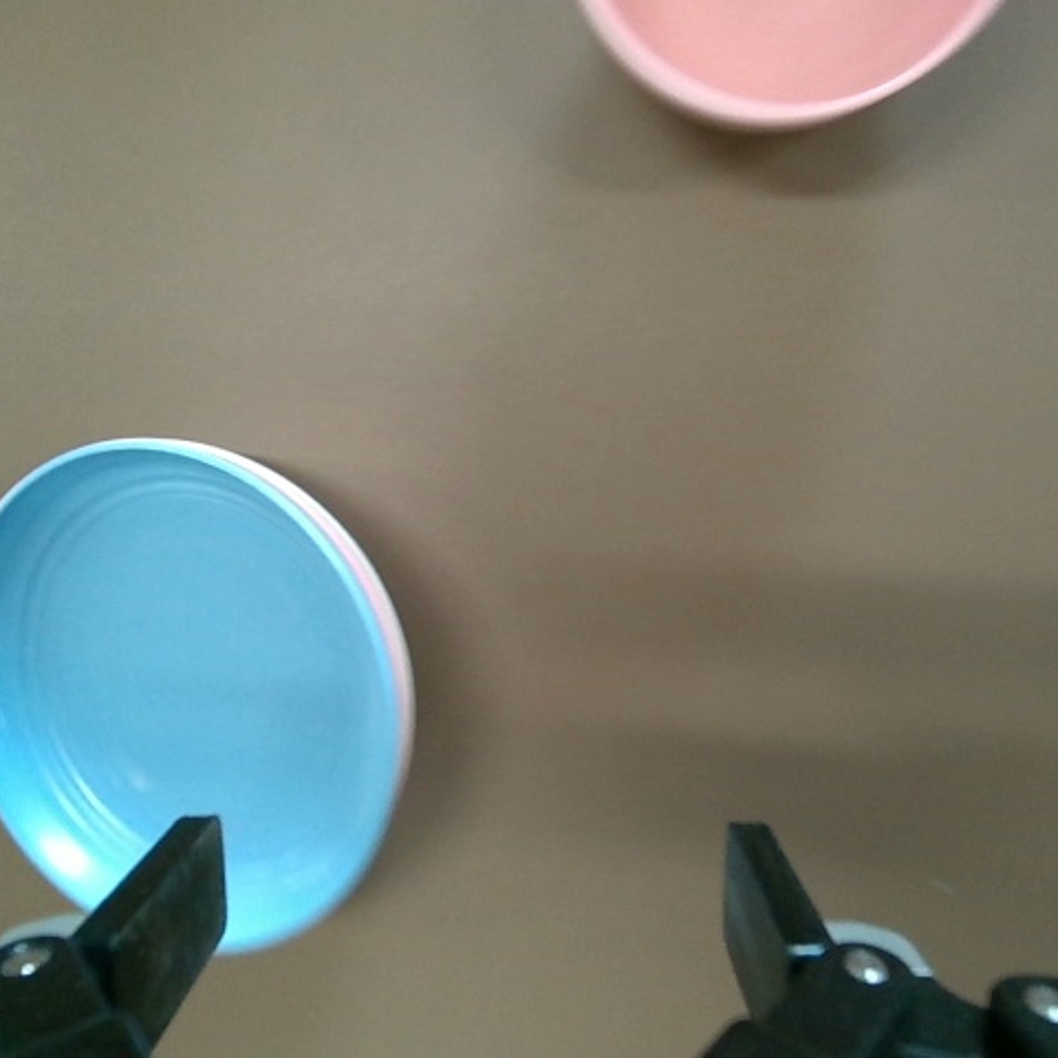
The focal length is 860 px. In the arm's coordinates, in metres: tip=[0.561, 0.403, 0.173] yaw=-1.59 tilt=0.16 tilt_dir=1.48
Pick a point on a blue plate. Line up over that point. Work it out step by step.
Blue plate: pixel (173, 640)
Spot straight below the gripper: (579, 637)
Error right in the image ≈ -0.156 m
Error up in the image ≈ 0.001 m
Image right, in the arm's axes = (cos(yaw), sin(yaw)) = (cos(-1.59), sin(-1.59)) = (-0.019, -1.000)
Image up, in the arm's axes = (-sin(yaw), cos(yaw)) = (1.000, -0.019)
Move = error right × image right + error up × image up = -0.156 × (-0.019, -1.000) + 0.001 × (1.000, -0.019) = (0.004, 0.156) m
New position = tip + move = (0.561, 0.403) + (0.004, 0.156) = (0.565, 0.559) m
Length of the move = √(0.004² + 0.156²) = 0.156 m
Lined up before moving (within 0.02 m)? 0.156 ≥ 0.02, so no
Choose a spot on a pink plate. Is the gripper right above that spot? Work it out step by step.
Pink plate: pixel (746, 65)
Spot straight below the gripper: (579, 637)
Error right in the image ≈ 0.060 m
Error up in the image ≈ 0.203 m
Image right, in the arm's axes = (cos(yaw), sin(yaw)) = (cos(-1.59), sin(-1.59)) = (-0.019, -1.000)
Image up, in the arm's axes = (-sin(yaw), cos(yaw)) = (1.000, -0.019)
Move = error right × image right + error up × image up = 0.060 × (-0.019, -1.000) + 0.203 × (1.000, -0.019) = (0.202, -0.064) m
New position = tip + move = (0.561, 0.403) + (0.202, -0.064) = (0.763, 0.339) m
Length of the move = √(0.202² + (-0.064)²) = 0.212 m
Lined up (within 0.02 m)? 0.212 ≥ 0.02, so no
